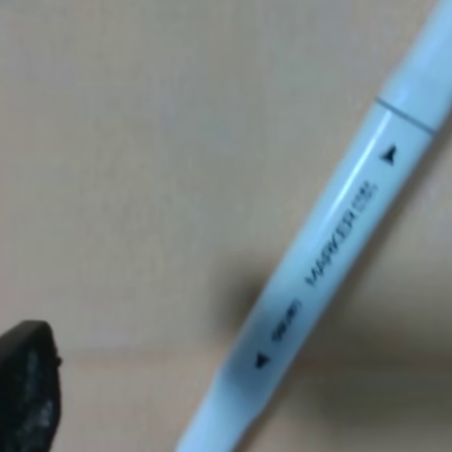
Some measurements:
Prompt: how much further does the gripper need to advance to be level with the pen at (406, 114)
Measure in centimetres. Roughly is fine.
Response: 4 cm.

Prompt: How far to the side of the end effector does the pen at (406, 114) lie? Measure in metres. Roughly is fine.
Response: Right 0.03 m.

